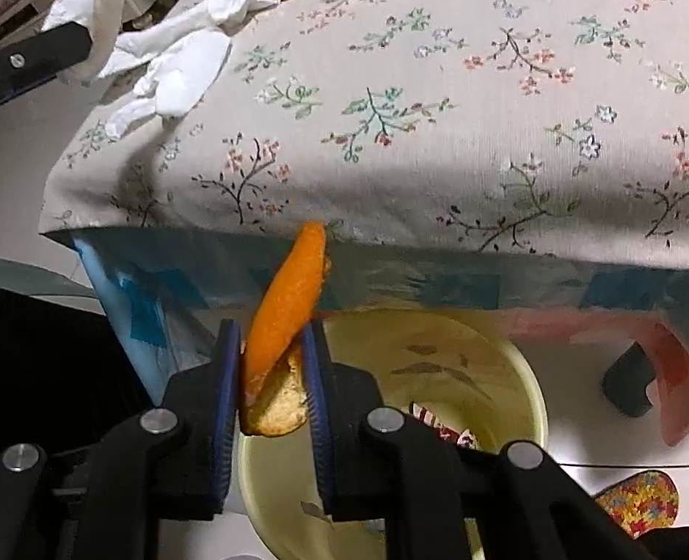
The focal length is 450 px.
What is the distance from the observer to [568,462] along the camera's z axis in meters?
0.439

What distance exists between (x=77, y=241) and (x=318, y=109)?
215mm

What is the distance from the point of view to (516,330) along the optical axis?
0.320 meters

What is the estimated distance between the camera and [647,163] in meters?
0.139

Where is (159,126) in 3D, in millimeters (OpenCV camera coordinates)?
(-108, -90, 240)

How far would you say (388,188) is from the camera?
7.23 inches

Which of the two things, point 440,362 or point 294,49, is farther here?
point 440,362

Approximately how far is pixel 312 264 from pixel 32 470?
0.101 m

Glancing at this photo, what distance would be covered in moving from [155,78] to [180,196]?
94mm

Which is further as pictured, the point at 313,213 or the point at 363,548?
the point at 363,548

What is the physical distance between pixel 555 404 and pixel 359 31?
1.467 ft

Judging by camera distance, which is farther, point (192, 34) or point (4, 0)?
point (4, 0)

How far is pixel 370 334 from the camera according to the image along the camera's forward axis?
14.48 inches

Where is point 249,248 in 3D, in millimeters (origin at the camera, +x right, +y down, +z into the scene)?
(-58, -19, 270)

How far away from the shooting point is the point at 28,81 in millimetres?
122

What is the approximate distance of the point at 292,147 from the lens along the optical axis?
7.62 inches

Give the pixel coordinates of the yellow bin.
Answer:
(508, 379)

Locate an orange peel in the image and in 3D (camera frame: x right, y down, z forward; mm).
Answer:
(284, 313), at (-17, 10, 130)

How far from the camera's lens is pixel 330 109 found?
0.199m
